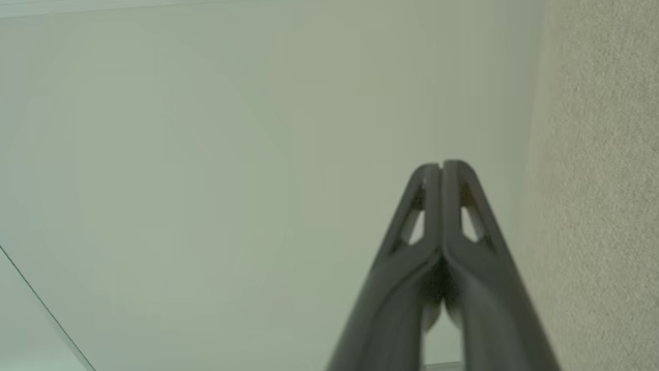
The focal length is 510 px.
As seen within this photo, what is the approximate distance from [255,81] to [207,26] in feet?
0.345

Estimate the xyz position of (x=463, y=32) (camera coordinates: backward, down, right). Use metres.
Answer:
(-0.718, -0.225, 0.196)

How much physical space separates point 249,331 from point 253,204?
0.381m

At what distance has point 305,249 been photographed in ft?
3.424

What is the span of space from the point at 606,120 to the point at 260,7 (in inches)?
22.29

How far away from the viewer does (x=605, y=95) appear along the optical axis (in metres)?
0.277

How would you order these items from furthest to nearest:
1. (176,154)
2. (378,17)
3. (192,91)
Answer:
1. (176,154)
2. (192,91)
3. (378,17)

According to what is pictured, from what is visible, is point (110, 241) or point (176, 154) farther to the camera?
point (110, 241)

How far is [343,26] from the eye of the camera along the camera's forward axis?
2.411 feet

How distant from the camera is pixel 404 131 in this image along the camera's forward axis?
843 mm

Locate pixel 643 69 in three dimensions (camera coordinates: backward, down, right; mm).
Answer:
(-228, -57, 156)

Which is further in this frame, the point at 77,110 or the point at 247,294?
the point at 247,294

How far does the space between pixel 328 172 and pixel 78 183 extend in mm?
436

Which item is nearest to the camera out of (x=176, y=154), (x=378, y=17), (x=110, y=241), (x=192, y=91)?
(x=378, y=17)

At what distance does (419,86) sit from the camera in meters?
0.785

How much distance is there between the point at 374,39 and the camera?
0.744 m

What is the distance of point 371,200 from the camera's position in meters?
0.949

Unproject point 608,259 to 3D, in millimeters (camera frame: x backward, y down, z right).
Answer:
(-290, 46, 168)

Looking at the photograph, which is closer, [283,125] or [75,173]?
[283,125]

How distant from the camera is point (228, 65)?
79.7 centimetres

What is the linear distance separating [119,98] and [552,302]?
0.715 m

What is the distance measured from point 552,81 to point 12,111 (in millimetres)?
841

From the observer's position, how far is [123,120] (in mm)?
883
